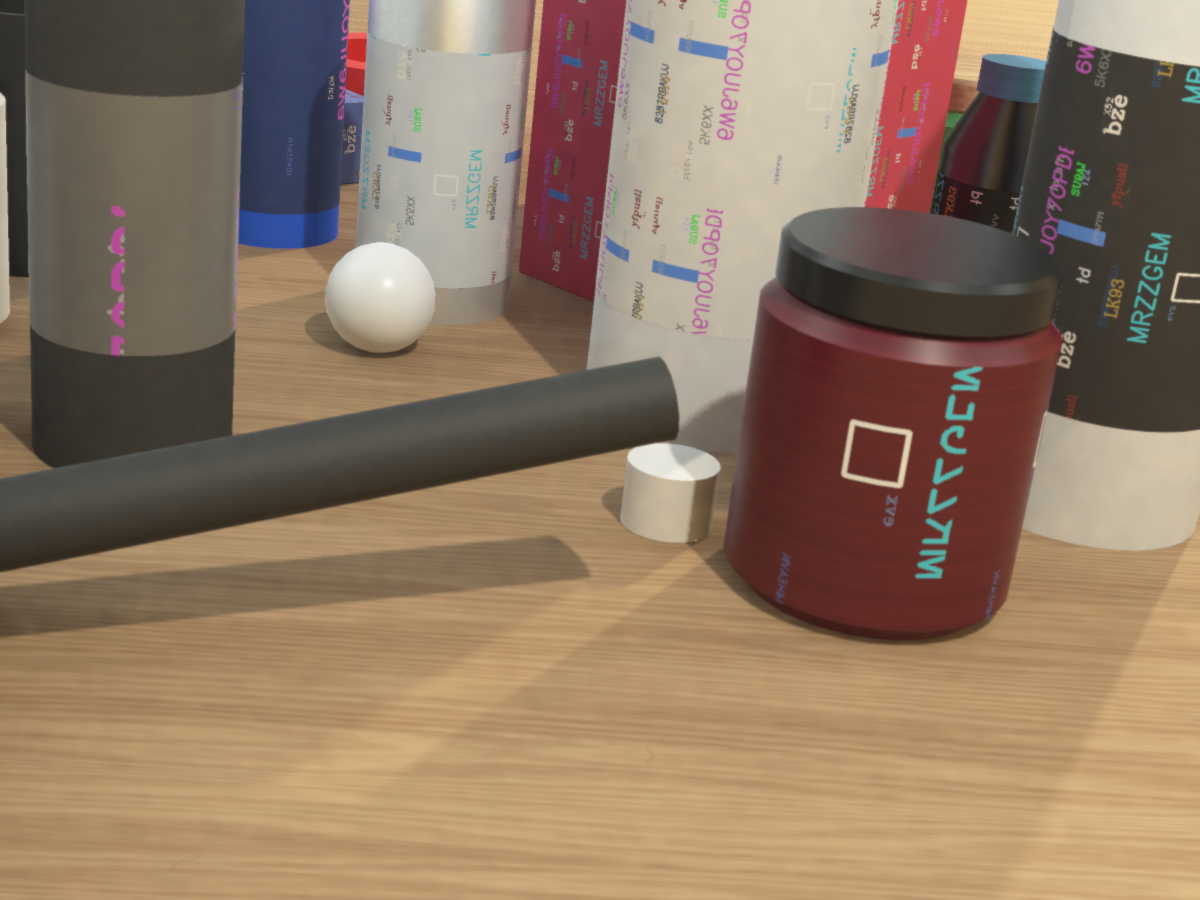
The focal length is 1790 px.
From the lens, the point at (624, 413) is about 44 cm away.
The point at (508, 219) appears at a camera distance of 69 cm.
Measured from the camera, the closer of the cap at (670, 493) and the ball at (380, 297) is the cap.
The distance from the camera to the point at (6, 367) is 60 cm.
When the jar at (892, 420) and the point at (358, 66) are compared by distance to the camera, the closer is the jar at (892, 420).
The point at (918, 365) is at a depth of 45 cm.
